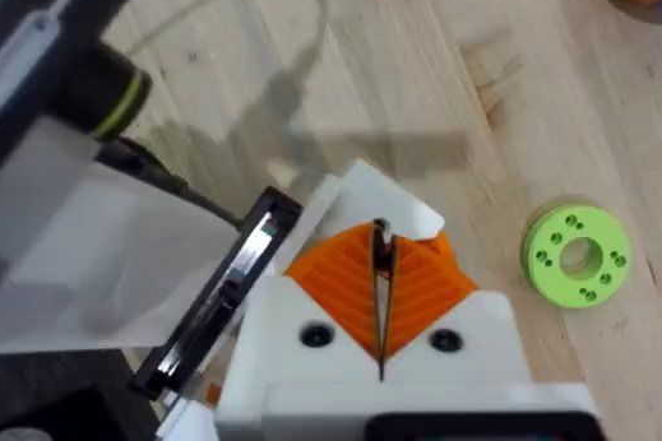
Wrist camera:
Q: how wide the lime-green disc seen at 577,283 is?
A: 0.093 meters.
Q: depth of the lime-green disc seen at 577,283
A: 0.395 meters.
